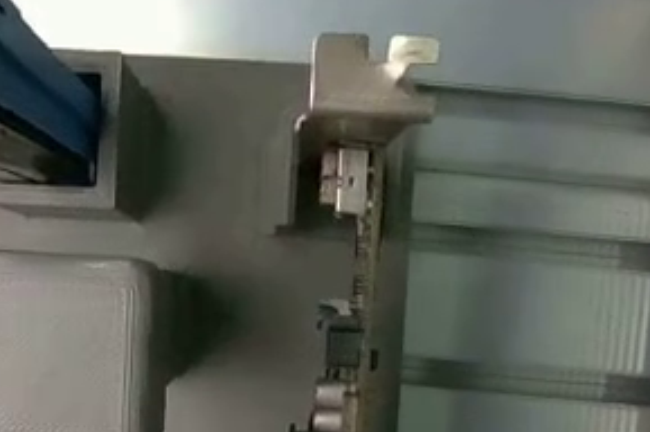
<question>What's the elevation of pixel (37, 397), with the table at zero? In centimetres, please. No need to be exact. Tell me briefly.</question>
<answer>Its height is 15 centimeters.</answer>
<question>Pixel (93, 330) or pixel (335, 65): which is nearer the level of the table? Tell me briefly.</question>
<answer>It's pixel (335, 65).</answer>
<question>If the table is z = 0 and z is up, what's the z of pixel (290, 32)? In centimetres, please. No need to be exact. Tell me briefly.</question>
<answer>It's 0 centimeters up.</answer>
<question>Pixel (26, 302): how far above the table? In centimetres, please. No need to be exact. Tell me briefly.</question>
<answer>Its height is 15 centimeters.</answer>
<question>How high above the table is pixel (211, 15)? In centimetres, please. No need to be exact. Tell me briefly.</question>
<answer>Its height is 0 centimeters.</answer>
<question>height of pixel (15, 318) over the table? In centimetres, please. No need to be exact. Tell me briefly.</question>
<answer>Its height is 15 centimeters.</answer>
